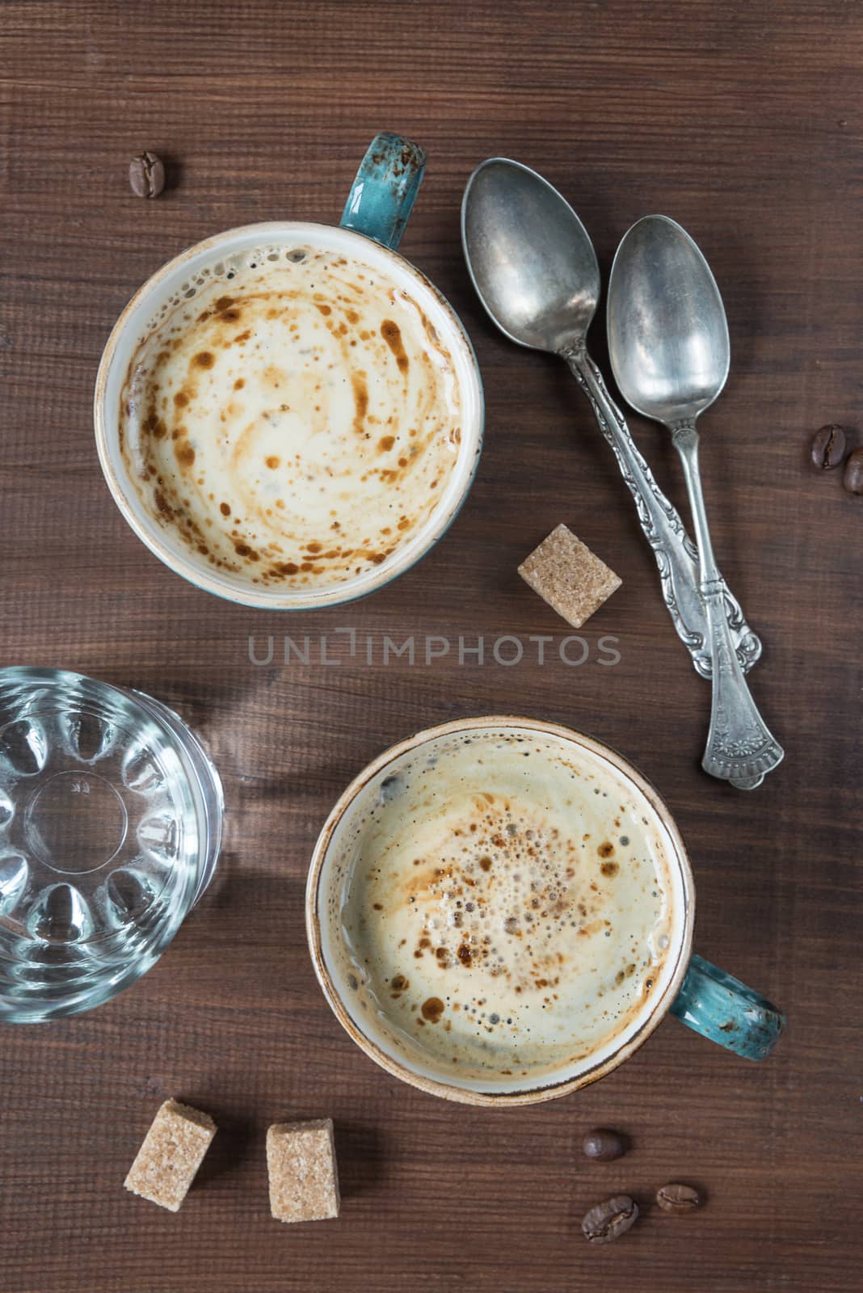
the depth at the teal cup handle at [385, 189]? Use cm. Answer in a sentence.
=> The teal cup handle at [385, 189] has a depth from the camera of 29.2 cm.
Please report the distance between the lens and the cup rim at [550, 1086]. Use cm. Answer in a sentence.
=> The cup rim at [550, 1086] lies at roughly 28.4 cm from the camera.
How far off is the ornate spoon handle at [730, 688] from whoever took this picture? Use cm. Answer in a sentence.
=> The ornate spoon handle at [730, 688] appears at a camera distance of 32.0 cm.
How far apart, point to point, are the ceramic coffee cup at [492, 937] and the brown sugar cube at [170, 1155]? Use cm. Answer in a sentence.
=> The actual distance between the ceramic coffee cup at [492, 937] and the brown sugar cube at [170, 1155] is close to 9.2 cm.
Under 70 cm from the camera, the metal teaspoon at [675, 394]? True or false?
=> true
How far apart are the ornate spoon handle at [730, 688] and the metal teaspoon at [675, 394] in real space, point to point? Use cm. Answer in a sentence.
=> Measured in 3D, the distance from the ornate spoon handle at [730, 688] to the metal teaspoon at [675, 394] is 7.0 cm.
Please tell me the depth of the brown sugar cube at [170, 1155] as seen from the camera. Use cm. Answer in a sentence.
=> In camera coordinates, the brown sugar cube at [170, 1155] has a depth of 32.0 cm.
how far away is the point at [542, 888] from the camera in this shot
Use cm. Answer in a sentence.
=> The range from the camera to the point at [542, 888] is 31.3 cm.
